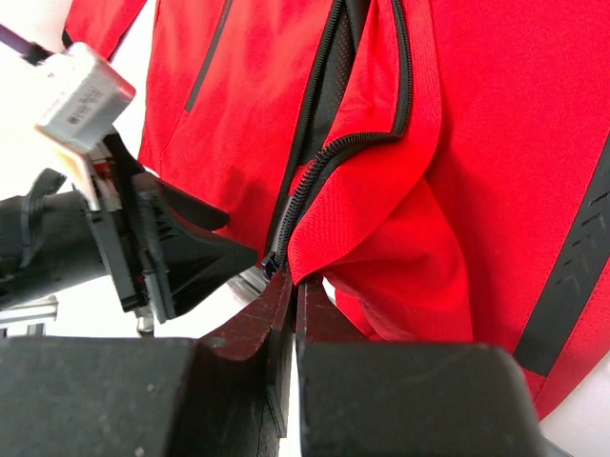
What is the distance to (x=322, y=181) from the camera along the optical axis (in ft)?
0.481

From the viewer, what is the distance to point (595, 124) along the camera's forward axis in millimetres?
154

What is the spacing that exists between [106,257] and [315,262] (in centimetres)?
14.1

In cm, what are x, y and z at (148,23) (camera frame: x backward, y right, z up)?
(-45.7, -20.4, 25.0)

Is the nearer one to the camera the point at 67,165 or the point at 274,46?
the point at 67,165

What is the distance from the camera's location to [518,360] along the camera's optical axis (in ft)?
0.561

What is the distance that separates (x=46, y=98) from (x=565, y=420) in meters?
0.271

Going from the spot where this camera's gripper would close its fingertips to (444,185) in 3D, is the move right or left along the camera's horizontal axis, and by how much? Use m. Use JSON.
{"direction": "right", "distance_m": 0.073}

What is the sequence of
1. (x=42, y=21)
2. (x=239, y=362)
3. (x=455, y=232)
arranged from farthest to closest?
(x=42, y=21), (x=455, y=232), (x=239, y=362)

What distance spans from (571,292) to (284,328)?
139 mm

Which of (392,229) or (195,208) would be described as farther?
(195,208)

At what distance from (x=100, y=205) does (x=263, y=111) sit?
0.471 ft

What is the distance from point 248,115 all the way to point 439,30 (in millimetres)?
166

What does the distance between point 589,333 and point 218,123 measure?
0.995 feet

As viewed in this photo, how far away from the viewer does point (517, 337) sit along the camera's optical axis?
17.2 cm

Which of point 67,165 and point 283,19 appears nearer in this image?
point 67,165

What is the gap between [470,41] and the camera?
7.08 inches

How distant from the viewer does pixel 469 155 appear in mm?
184

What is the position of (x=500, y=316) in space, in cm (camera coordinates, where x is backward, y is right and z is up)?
(-17.6, 8.9, -4.3)

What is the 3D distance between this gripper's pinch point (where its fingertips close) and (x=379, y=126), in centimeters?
9.3

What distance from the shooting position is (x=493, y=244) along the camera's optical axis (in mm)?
178

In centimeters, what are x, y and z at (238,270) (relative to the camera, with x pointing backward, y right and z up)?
(-27.5, -5.5, -3.3)

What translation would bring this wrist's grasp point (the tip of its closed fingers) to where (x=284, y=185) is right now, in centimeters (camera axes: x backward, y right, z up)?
(-12.6, -1.5, 4.9)

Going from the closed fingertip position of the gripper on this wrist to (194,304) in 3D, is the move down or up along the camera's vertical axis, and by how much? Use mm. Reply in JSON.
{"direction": "down", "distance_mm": 35}

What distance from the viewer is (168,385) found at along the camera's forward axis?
0.031 m

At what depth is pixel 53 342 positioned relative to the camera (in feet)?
0.111

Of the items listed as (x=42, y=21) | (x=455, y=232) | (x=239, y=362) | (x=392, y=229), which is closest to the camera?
(x=239, y=362)
